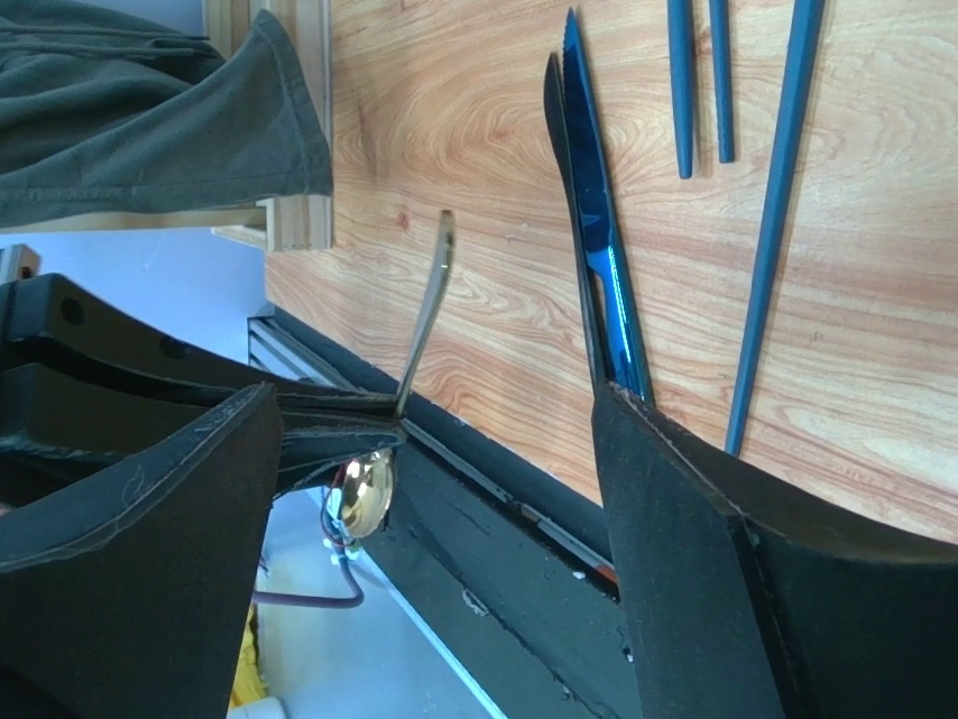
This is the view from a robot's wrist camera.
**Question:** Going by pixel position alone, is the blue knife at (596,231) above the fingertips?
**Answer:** Yes.

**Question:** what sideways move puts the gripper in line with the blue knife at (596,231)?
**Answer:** 7.1 cm to the right.

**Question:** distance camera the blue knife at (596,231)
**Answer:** 32.1 cm.

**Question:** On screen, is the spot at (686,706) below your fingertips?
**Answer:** Yes.

